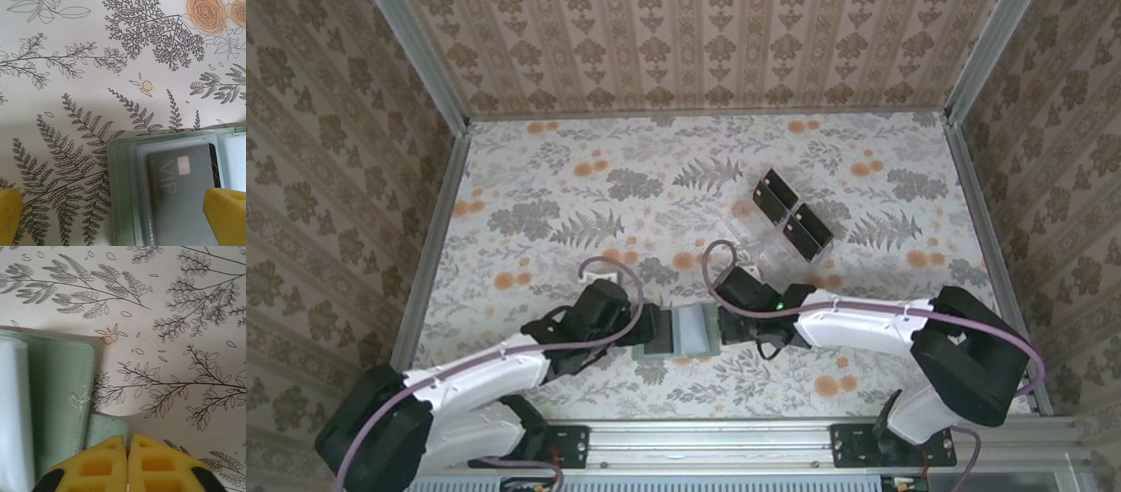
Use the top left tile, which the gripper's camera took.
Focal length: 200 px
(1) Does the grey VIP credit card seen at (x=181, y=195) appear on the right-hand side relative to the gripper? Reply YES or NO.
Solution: YES
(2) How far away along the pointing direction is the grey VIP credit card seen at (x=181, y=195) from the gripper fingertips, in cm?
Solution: 2.0
